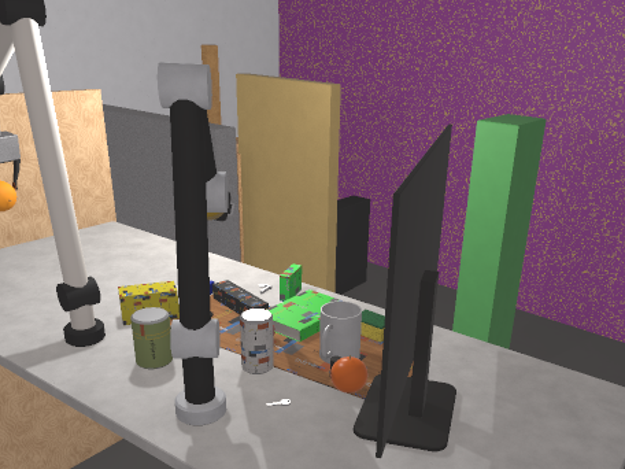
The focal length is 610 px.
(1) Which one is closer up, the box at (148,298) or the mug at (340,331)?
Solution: mug
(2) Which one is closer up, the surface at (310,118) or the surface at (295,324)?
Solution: surface at (295,324)
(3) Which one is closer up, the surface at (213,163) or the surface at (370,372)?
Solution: surface at (213,163)
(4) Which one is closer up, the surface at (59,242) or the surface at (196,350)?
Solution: surface at (196,350)
